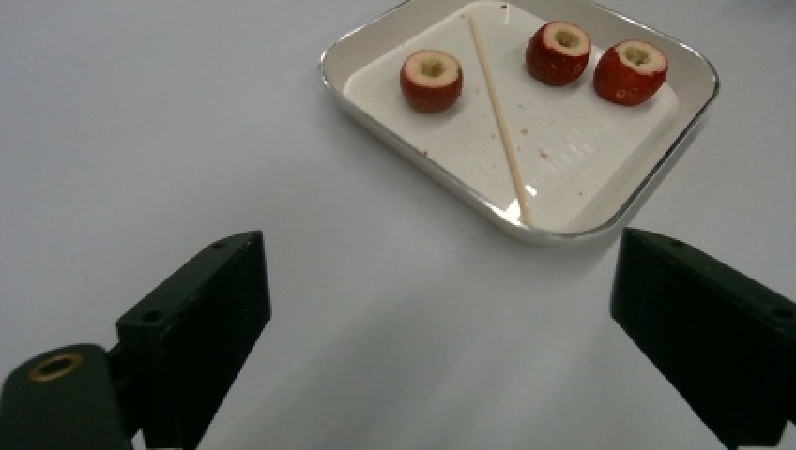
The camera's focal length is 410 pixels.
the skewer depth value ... 195 millimetres
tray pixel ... (x=573, y=149)
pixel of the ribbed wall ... ribbed wall not visible
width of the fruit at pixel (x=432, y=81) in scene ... 28 millimetres
